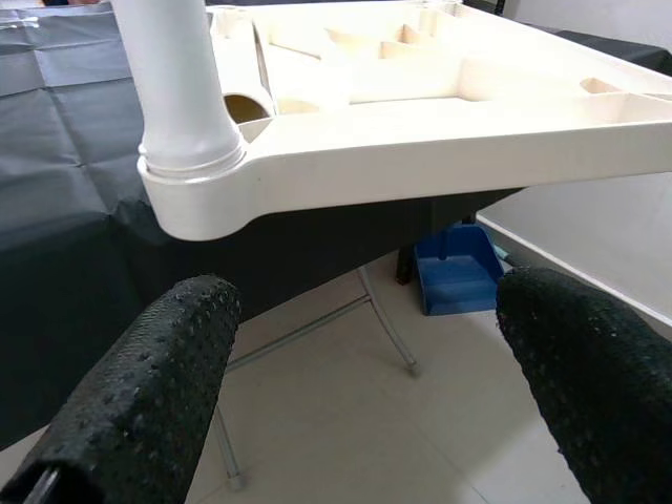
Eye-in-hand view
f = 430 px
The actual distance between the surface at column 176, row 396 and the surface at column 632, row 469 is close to seven centimetres.
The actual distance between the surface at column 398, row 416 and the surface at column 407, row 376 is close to ten centimetres.
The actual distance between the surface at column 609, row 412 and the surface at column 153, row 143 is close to twenty-one centimetres.
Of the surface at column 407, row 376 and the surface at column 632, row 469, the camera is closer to the surface at column 632, row 469.
